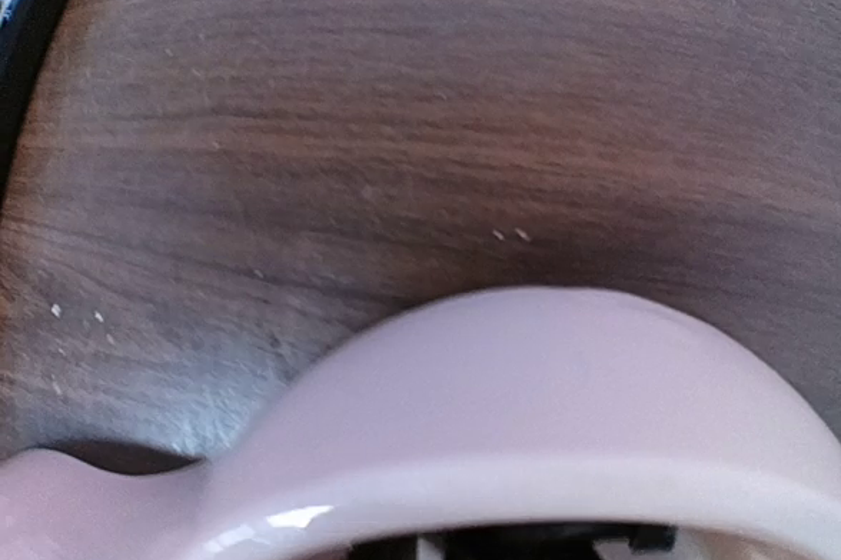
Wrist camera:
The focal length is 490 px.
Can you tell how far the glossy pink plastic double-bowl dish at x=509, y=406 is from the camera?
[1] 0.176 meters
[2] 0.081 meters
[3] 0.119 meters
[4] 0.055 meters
[4] 0.055 meters
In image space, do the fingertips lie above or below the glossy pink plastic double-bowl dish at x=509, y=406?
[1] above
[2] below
[2] below
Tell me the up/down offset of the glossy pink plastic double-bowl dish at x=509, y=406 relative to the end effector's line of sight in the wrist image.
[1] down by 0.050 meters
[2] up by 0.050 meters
[2] up by 0.050 meters
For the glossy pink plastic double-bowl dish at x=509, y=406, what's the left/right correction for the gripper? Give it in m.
right by 0.004 meters
